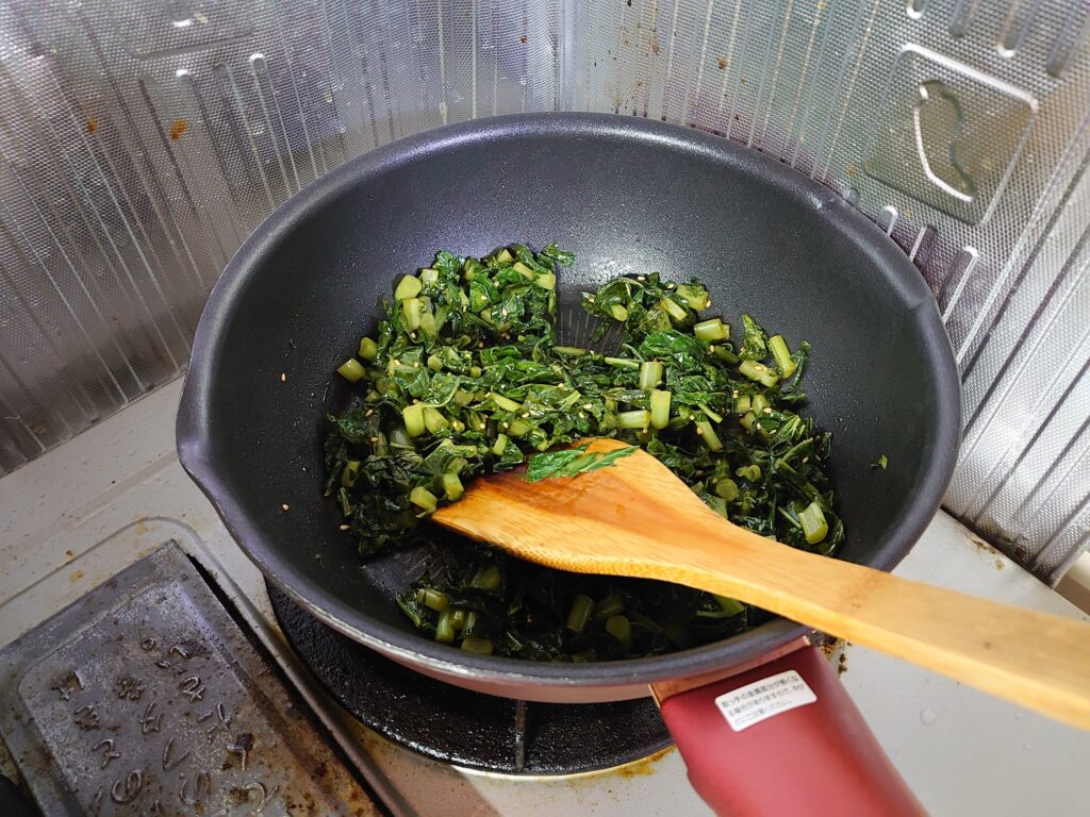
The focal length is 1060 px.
Q: Which would the camera see as farther away: the cooked leafy greens at 551,397 or the white warning sticker on handle at 764,699?
A) the white warning sticker on handle B) the cooked leafy greens
A: B) the cooked leafy greens
Q: What's the z-distance of point 987,651 from the camera?
A) 0.15m B) 0.26m C) 0.09m D) 0.05m
A: B) 0.26m
Q: Say the depth of the green leaf at 573,462.
A) 0.96m B) 0.62m C) 0.40m
A: C) 0.40m
Q: What is the depth value of the cast iron burner grate at 467,713?
A) 0.38m B) 0.61m C) 0.98m
A: A) 0.38m
Q: Tell me the distance between the camera and point 844,185.
A) 0.21m B) 0.40m
A: B) 0.40m
Q: Roughly how far is the green leaf at 573,462 from the white warning sticker on handle at 764,699 in the actual scene?
A) 0.06m B) 0.13m C) 0.03m
A: B) 0.13m
